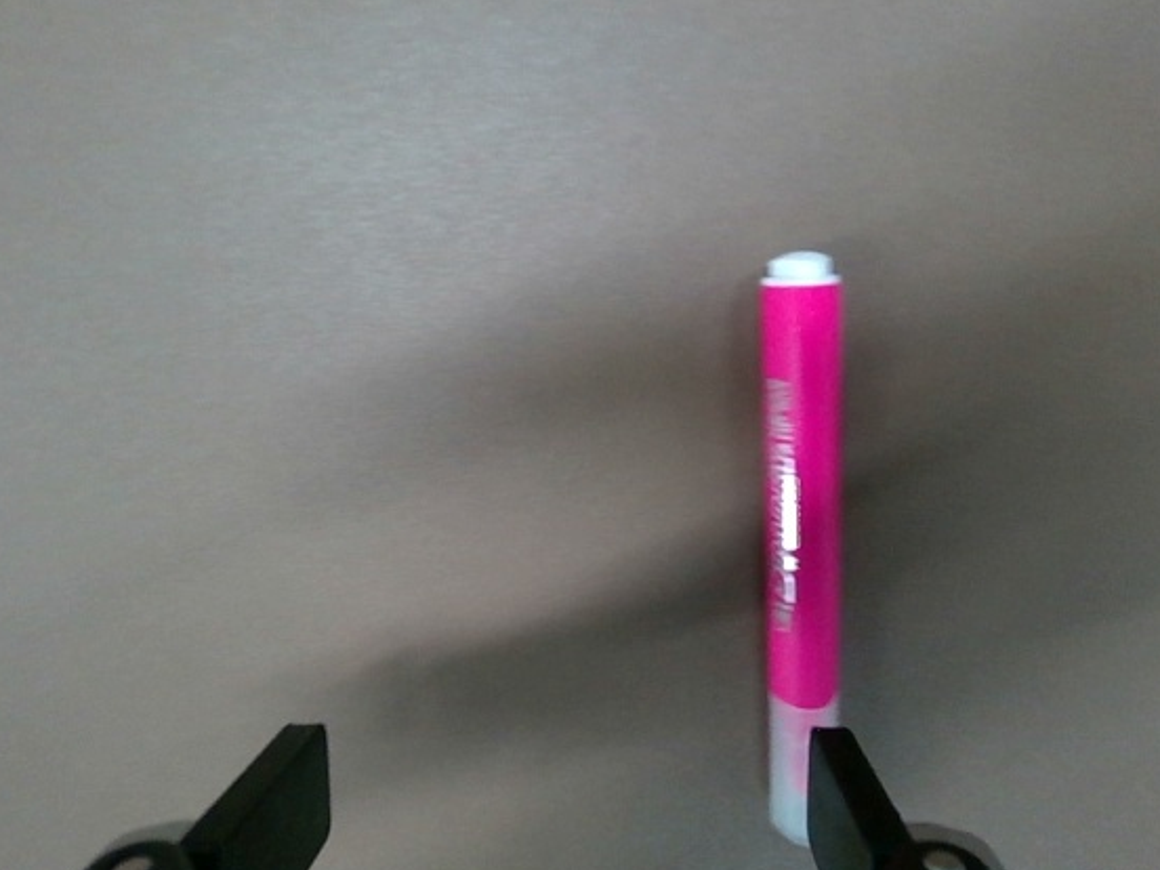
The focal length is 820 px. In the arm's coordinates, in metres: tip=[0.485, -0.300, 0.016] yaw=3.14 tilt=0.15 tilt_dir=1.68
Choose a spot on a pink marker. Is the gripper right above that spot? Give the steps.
Pink marker: at (803, 534)
Where the gripper would land: (575, 686)
Offset right in the picture ≈ 0.049 m
Offset up in the picture ≈ 0.039 m
Picture right, in the arm's axes = (cos(yaw), sin(yaw)) = (cos(3.14), sin(3.14)) = (-1.000, 0.002)
Picture up, in the arm's axes = (-sin(yaw), cos(yaw)) = (-0.002, -1.000)
Move = offset right × picture right + offset up × picture up = 0.049 × (-1.000, 0.002) + 0.039 × (-0.002, -1.000) = (-0.049, -0.039) m
New position = tip + move = (0.485, -0.300) + (-0.049, -0.039) = (0.436, -0.339) m
Length of the move = √((-0.049)² + (-0.039)²) = 0.063 m
Lined up (within 0.02 m)? 0.063 ≥ 0.02, so no
